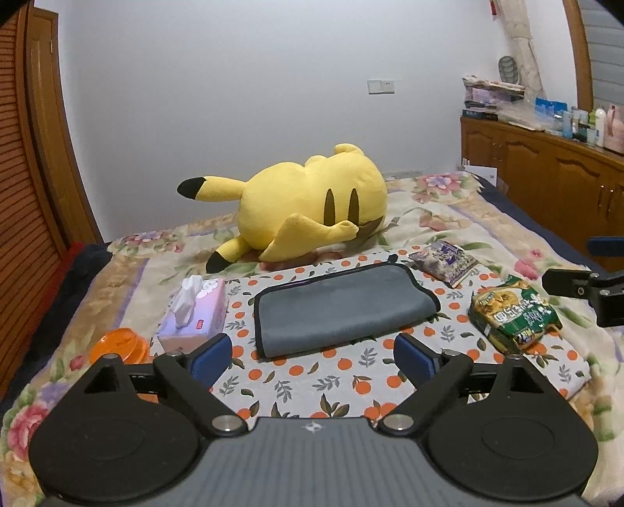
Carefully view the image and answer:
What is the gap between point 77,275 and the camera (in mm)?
624

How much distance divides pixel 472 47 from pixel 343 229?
1.911 metres

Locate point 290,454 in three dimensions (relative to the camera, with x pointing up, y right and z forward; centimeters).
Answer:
(-3.7, -0.5, 5.0)

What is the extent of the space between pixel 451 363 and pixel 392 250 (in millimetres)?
590

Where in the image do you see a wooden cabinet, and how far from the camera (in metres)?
[546, 172], 1.040 metres

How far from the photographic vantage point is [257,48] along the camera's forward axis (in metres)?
1.245

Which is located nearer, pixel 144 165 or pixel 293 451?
pixel 293 451

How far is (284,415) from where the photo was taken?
13.14 inches

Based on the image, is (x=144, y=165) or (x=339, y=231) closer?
(x=339, y=231)

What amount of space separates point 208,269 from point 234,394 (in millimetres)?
408

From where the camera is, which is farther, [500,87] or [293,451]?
[500,87]

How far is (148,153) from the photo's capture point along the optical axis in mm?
1424

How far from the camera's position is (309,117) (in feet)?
4.968

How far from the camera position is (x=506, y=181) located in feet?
4.529

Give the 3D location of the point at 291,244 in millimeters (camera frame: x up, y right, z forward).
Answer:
(56, -49, 628)

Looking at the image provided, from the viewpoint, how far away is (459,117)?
1.614 meters

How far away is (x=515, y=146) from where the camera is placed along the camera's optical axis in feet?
3.993

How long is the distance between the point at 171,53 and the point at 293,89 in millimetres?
770
